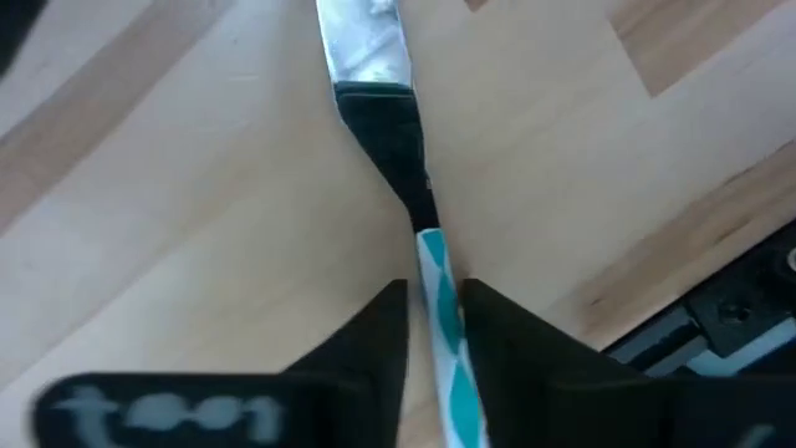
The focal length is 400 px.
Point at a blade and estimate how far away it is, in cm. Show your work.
Pixel: (361, 23)
Opposite edges: (323, 43), (404, 43)
Apparent size = 404 − 323 = 81 px
Real size ≈ 1.7 cm
Depth = focal length × real size / apparent size = 400 × 1.7 / 81 = 8.4 cm
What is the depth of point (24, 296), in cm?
9.9
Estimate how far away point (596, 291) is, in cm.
10.9
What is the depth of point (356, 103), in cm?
8.8
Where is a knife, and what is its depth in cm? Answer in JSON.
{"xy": [368, 62], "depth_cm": 8.6}
